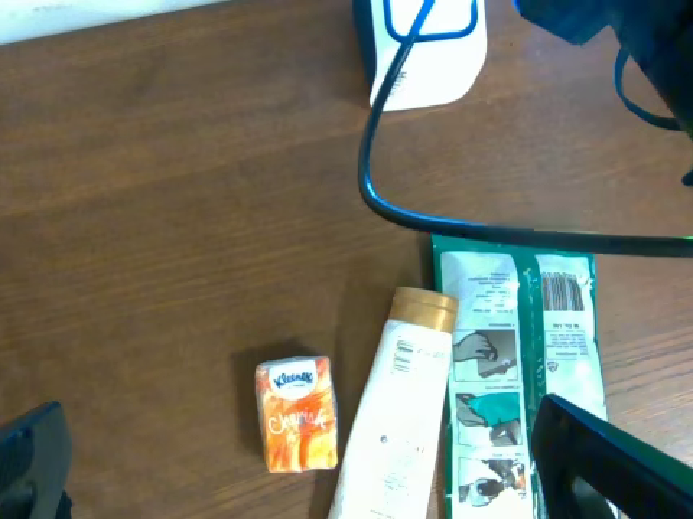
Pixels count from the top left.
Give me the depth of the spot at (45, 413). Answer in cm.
About 8.2 cm.
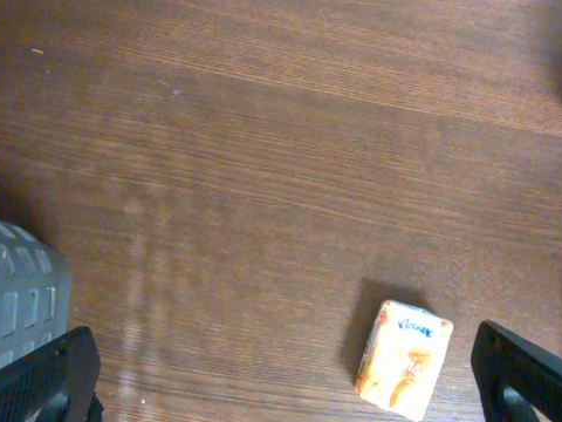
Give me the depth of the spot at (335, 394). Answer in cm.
About 30.5 cm.
